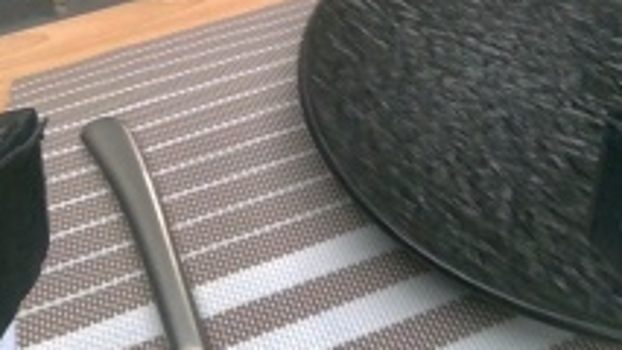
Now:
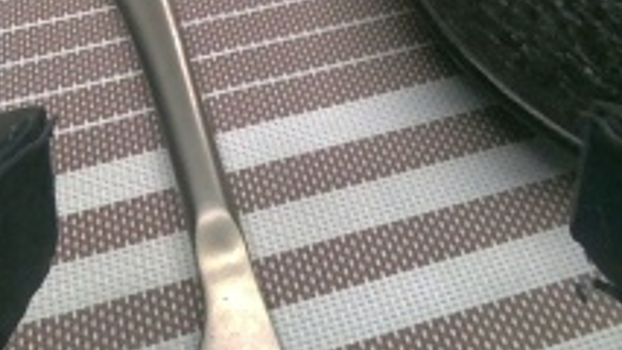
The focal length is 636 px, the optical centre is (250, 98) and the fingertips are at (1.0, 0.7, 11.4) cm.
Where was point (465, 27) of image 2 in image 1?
[373, 187]
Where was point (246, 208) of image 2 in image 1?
[220, 346]
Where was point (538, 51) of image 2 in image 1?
[432, 200]
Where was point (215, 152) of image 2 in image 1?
[192, 302]
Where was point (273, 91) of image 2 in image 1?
[235, 249]
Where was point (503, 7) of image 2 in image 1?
[406, 166]
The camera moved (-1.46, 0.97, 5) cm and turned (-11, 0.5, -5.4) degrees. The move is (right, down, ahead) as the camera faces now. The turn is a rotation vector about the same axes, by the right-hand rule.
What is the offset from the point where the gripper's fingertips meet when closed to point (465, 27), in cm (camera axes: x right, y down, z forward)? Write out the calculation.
In image 1: (373, 187)
Lens distortion: small
With the camera's turn undone = (373, 187) rotated by (11, -0.5, 5.4) degrees = (363, 75)
Shift in x = 363 - 465 = -102 px
Pixels from centre = 363 - 250 = 113 px
Depth = (focal length × move right - pixels from centre × move ahead) / shift = (636 × (-1.46) - 113 × 5) / (-102) = (-928.56 - 565) / (-102) = -1493.56 / (-102) = 14.6 cm
Right of the camera = (x - centre x) × depth / focal length = (465 - 250) × 14.6 / 636 = 4.9 cm
Down from the camera = (y - centre y) × depth / focal length = (27 - 98) × 14.6 / 636 = -1.6 cm
From the fingertips = (right, down, depth) - fingertips = (4.9, -1.6, 14.6) - (1.0, 0.7, 11.4) = (3.9, -2.3, 3.2) cm
Would closing now pinch that exact spot? no
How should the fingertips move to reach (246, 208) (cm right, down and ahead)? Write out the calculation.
In image 1: (220, 346)
Lens distortion: small
With the camera's turn undone = (220, 346) rotated by (11, -0.5, 5.4) degrees = (200, 210)
Shift in x = 200 - 246 = -46 px
Pixels from centre = 200 - 250 = -50 px
Depth = (focal length × move right - pixels from centre × move ahead) / shift = (636 × (-1.46) - (-50) × 5) / (-46) = (-928.56 - (-250)) / (-46) = -678.56 / (-46) = 14.8 cm
Right of the camera = (x - centre x) × depth / focal length = (246 - 250) × 14.8 / 636 = -0.1 cm
Down from the camera = (y - centre y) × depth / focal length = (208 - 98) × 14.8 / 636 = 2.6 cm
From the fingertips = (right, down, depth) - fingertips = (-0.1, 2.6, 14.8) - (1.0, 0.7, 11.4) = (-1.1, 1.9, 3.4) cm
Would closing now pinch that exact spot? no
